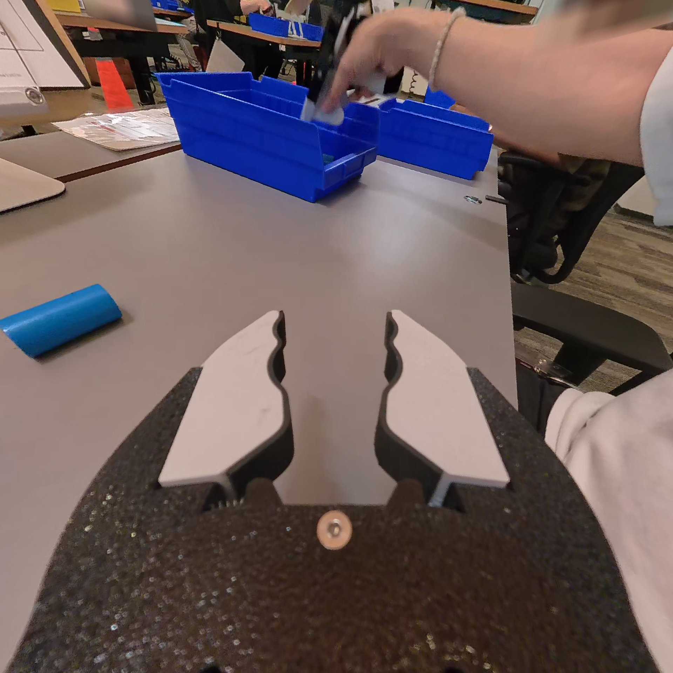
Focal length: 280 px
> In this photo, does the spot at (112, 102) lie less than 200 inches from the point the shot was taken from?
yes
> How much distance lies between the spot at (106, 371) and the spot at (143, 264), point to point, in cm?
approximately 13.0 centimeters
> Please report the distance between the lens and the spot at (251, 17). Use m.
approximately 2.437 meters
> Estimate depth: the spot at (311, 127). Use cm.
approximately 35.5 centimeters
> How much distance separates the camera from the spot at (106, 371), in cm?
approximately 20.3 centimeters
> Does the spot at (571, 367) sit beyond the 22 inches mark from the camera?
no
